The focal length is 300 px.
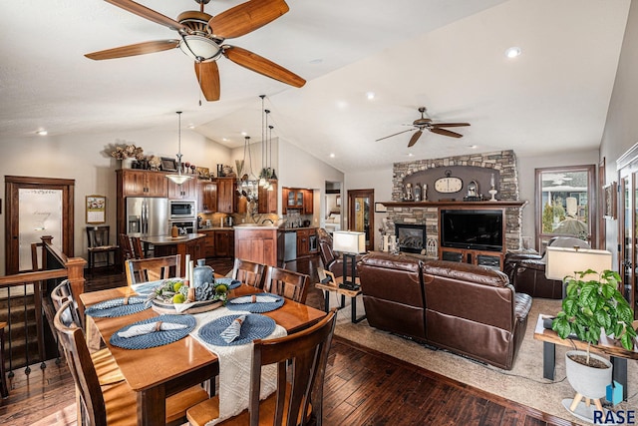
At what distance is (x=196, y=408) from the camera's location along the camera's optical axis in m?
1.37

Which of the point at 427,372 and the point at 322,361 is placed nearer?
the point at 322,361

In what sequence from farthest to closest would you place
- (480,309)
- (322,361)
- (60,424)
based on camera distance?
(480,309)
(60,424)
(322,361)

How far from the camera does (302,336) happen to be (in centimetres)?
110

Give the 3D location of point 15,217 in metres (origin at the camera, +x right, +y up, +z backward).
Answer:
(-5.77, -0.09, -5.75)

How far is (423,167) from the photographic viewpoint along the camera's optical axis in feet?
27.0

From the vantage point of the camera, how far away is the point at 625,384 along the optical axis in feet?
7.43

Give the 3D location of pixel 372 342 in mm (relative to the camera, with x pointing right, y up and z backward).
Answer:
(567, -1378, -3215)

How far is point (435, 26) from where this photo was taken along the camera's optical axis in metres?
2.84

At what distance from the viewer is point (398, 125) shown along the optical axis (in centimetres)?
636

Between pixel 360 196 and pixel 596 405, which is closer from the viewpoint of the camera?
pixel 596 405

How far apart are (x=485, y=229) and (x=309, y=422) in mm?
7049

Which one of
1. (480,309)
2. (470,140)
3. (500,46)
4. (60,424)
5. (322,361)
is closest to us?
(322,361)

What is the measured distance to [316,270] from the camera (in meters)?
6.81

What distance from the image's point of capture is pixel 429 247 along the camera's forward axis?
8023 millimetres

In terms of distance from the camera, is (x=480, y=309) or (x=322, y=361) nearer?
(x=322, y=361)

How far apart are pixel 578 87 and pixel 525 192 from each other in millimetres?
3205

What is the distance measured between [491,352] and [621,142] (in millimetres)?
2840

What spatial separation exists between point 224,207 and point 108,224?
2.88 metres

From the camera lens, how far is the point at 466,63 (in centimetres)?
414

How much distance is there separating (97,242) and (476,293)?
7445mm

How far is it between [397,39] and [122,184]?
6393mm

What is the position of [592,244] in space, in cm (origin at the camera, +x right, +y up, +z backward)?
(572, -67, -632)
